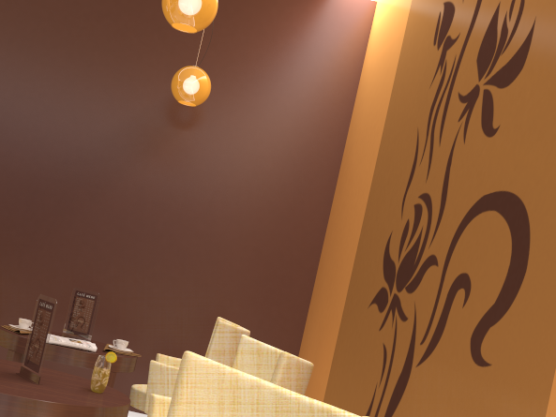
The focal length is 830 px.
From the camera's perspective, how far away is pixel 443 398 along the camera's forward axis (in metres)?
2.96

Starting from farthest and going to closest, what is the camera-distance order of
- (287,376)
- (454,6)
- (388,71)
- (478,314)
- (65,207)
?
(65,207) → (388,71) → (454,6) → (287,376) → (478,314)

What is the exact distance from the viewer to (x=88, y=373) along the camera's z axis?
6.46 m

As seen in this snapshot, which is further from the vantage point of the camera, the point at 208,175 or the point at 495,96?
the point at 208,175

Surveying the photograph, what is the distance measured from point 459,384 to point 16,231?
4500 millimetres

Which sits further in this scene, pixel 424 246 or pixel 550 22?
pixel 424 246

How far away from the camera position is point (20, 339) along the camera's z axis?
4.68 m

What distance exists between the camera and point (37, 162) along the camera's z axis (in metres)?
6.50

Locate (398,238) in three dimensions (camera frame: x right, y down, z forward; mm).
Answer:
(601, 154, 4248)

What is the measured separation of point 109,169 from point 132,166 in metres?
0.19

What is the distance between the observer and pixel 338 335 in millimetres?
5224

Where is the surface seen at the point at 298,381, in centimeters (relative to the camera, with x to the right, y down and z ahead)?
(8, 67, 318)

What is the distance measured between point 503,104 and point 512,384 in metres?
1.15

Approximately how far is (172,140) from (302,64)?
4.06 ft

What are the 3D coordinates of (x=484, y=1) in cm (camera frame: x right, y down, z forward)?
(88, -89, 373)

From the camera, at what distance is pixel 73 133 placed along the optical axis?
21.6 ft

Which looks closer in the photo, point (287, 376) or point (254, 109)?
point (287, 376)

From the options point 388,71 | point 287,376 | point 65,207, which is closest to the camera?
point 287,376

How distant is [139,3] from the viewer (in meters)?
6.77

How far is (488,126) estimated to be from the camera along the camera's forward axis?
323cm

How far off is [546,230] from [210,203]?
4.48 m

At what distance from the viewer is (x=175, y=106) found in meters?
6.75

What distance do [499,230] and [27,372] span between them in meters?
1.86
